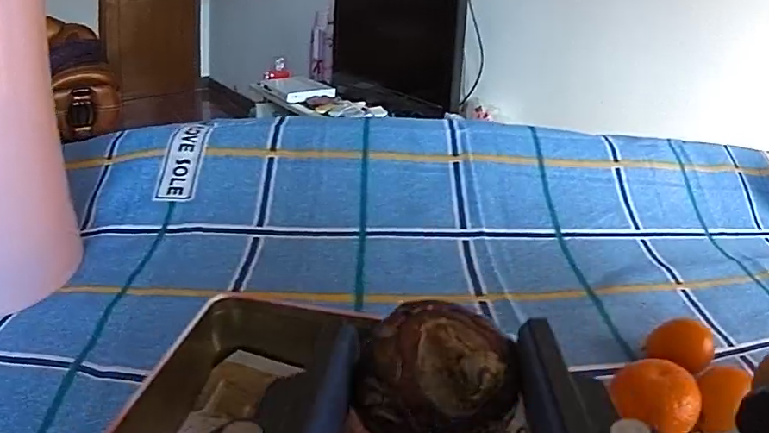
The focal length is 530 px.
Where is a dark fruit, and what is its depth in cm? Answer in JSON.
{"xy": [434, 394], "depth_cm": 10.3}
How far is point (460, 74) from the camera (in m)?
1.684
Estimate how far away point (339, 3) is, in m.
2.069
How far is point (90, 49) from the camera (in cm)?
279.8
